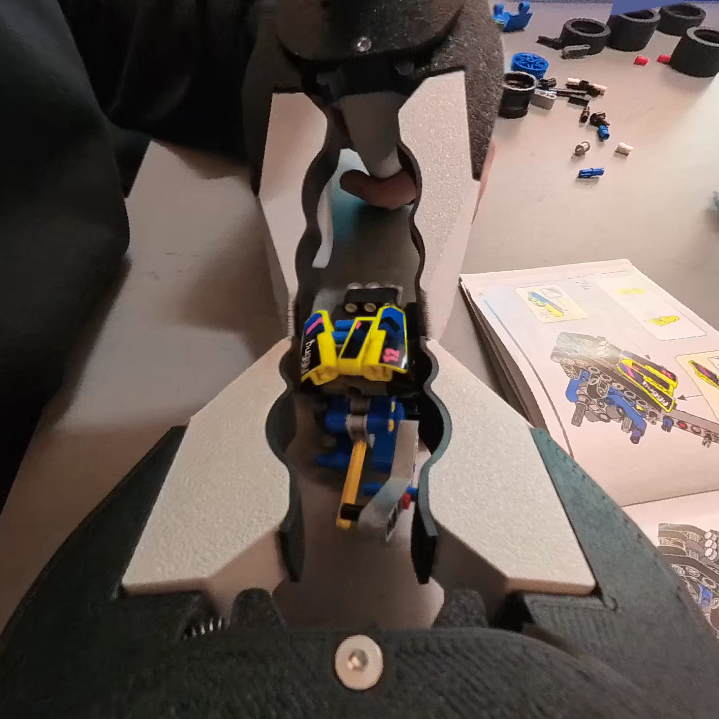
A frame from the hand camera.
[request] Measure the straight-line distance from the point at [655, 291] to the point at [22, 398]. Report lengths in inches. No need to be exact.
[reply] 12 inches.
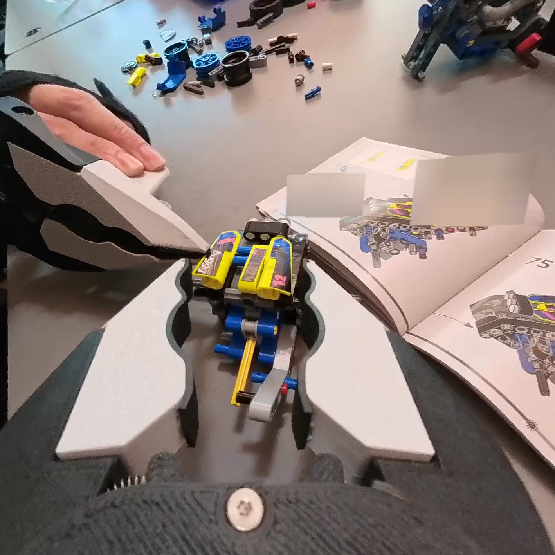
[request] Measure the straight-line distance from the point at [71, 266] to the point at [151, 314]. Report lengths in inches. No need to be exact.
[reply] 5 inches.
